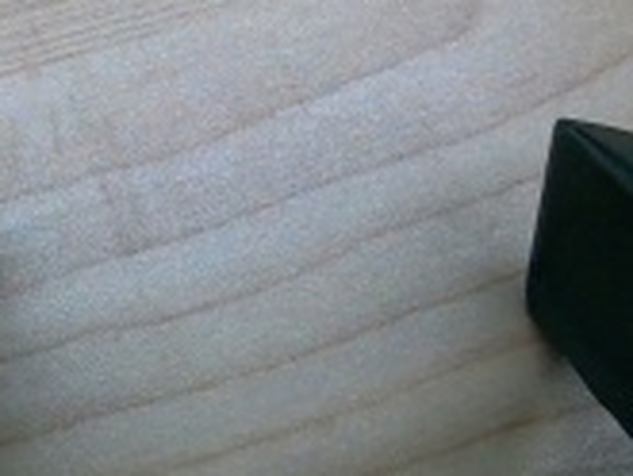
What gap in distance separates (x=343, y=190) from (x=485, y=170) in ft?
0.07

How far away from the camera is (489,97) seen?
12.2 centimetres

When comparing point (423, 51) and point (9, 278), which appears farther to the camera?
point (423, 51)

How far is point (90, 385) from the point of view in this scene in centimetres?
9.7

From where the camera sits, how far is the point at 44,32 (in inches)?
4.53

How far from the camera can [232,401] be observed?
100mm

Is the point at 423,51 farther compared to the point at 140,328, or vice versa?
the point at 423,51

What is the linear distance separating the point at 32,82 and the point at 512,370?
74 millimetres

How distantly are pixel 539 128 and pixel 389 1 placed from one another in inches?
1.13

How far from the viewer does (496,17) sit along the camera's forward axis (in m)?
0.13

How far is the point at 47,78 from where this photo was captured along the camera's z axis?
11.2 cm

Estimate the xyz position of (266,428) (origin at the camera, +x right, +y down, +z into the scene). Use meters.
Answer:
(-0.006, 0.022, 0.099)

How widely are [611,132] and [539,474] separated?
0.04 m

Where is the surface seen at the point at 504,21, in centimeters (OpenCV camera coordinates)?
(2.7, -3.2, 12.8)

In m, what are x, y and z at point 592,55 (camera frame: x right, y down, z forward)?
(0.039, -0.027, 0.127)

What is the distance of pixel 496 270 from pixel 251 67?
4.3 cm

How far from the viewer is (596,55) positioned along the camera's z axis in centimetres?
12.7

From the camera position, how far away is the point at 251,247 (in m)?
0.11

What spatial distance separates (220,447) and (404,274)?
0.105 feet

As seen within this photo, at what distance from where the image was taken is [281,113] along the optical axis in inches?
4.56

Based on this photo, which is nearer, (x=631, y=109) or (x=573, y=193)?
(x=573, y=193)
